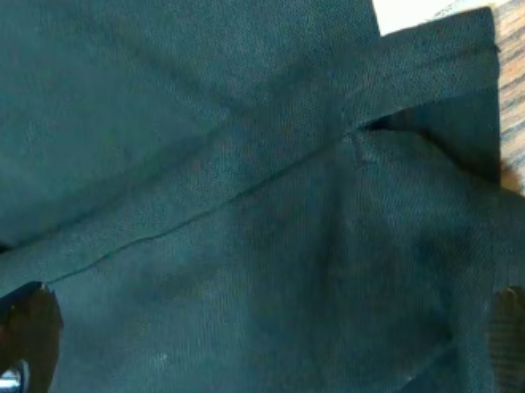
Is the fabric seen at <102, 108> left or right of the robot hand?
Answer:
left
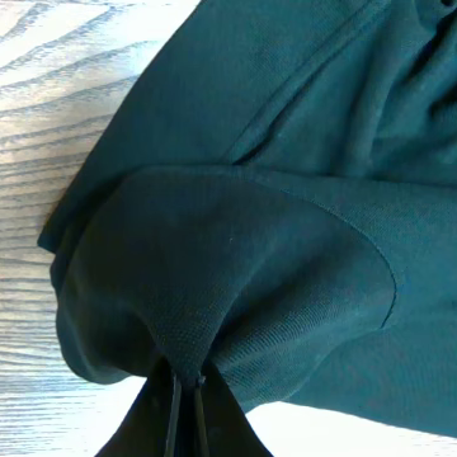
Is the fabric seen at <389, 226> left or right of the robot hand?
Answer:
right
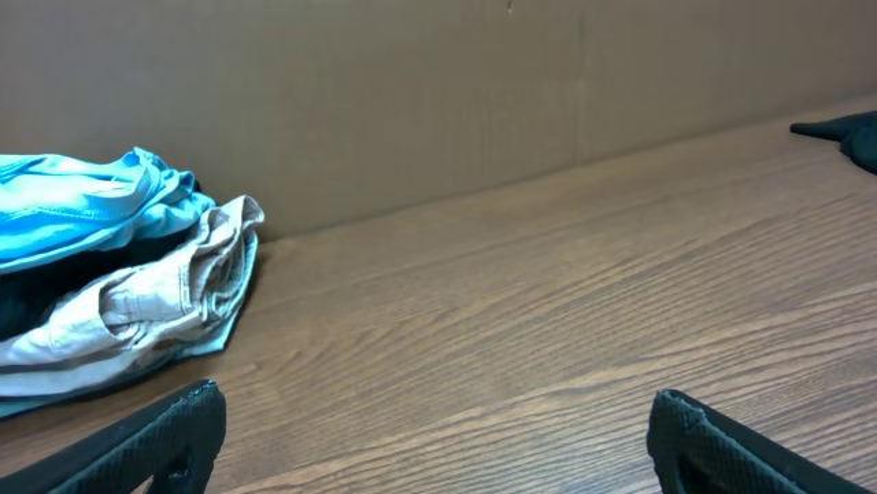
Is the light blue garment seen at <80, 206> left or right of the robot hand?
Answer:
left
